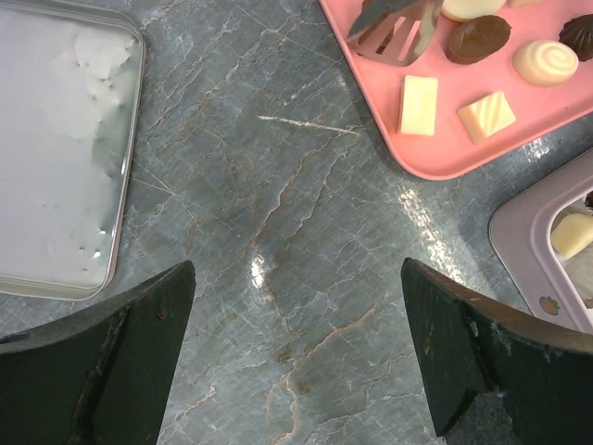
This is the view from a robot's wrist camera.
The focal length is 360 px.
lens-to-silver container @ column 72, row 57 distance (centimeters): 23.4
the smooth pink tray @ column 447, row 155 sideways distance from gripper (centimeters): right: 9.9
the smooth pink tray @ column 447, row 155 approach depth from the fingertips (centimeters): 10.7
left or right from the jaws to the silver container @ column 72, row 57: left
